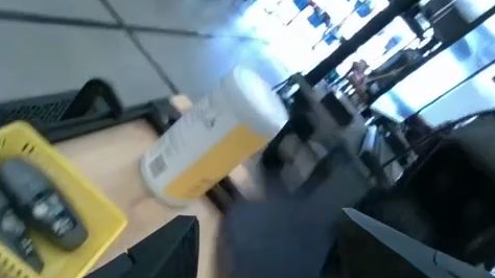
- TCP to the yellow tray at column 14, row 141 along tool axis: 22.8 cm.
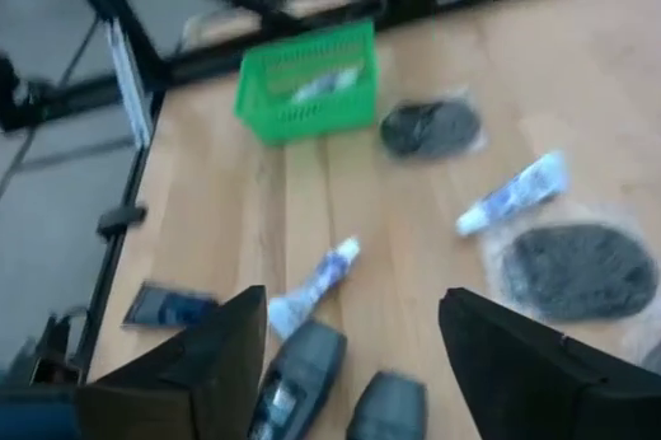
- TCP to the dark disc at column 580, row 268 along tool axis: 17.1 cm.
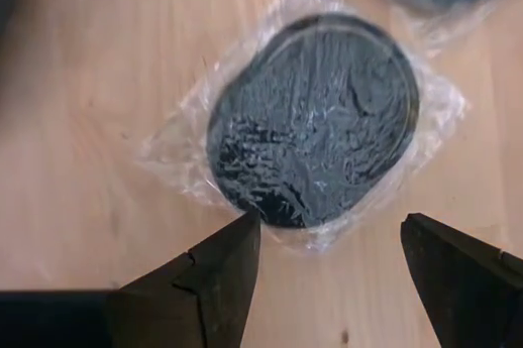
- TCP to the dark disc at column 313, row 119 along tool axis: 4.3 cm.
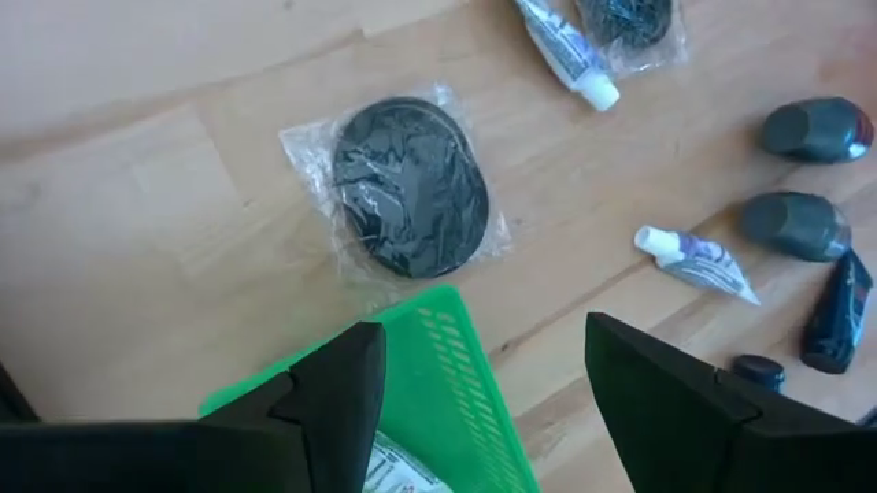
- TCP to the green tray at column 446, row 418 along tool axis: 11.2 cm.
